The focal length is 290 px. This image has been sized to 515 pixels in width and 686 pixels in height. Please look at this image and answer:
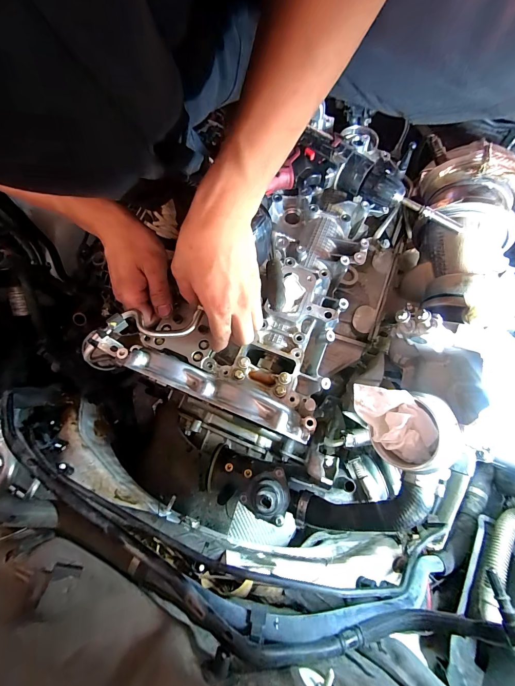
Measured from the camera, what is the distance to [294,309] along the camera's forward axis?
33.6 centimetres

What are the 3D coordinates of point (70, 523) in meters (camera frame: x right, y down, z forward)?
(-0.201, 0.193, 0.330)

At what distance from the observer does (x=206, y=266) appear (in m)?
0.247

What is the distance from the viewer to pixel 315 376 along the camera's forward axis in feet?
1.136

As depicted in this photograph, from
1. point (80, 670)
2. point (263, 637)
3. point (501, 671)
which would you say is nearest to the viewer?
point (80, 670)

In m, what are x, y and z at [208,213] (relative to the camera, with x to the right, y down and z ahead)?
(-0.040, -0.106, 0.234)

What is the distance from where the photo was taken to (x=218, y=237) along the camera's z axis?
241 mm

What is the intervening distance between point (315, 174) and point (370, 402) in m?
0.284

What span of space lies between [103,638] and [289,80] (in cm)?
45.4

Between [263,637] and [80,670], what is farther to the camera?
[263,637]

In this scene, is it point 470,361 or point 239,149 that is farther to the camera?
point 470,361

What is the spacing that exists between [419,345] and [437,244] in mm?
177

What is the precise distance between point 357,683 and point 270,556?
0.147m

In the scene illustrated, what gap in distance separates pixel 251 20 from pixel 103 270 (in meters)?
0.358

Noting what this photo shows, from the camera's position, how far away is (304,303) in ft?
1.104

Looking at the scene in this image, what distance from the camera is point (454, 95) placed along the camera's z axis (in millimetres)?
286

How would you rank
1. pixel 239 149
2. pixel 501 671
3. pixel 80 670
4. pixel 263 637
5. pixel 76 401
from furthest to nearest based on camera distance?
pixel 76 401
pixel 501 671
pixel 263 637
pixel 80 670
pixel 239 149

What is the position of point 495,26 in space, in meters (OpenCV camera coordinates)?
(0.212, -0.282, 0.245)

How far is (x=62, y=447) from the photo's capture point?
458 mm

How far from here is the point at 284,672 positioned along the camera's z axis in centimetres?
25.1

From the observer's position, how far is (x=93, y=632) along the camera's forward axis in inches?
10.28

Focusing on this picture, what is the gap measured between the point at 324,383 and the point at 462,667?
38.6cm

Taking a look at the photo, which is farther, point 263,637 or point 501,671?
point 501,671
